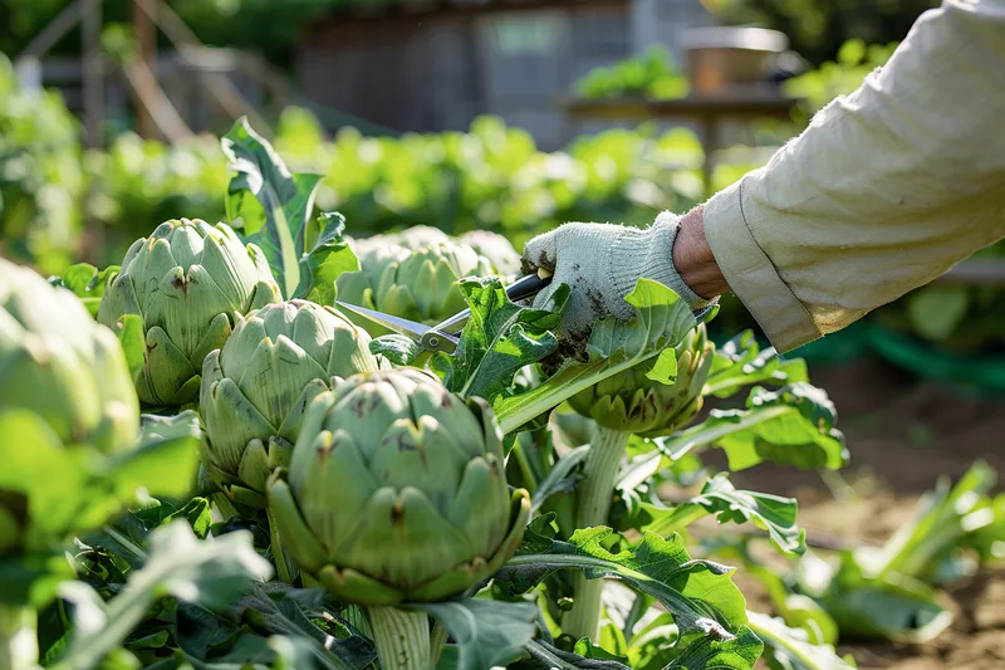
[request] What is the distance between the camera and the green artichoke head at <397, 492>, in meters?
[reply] 0.902
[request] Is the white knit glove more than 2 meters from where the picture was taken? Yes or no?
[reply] no
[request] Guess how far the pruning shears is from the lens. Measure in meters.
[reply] 1.168
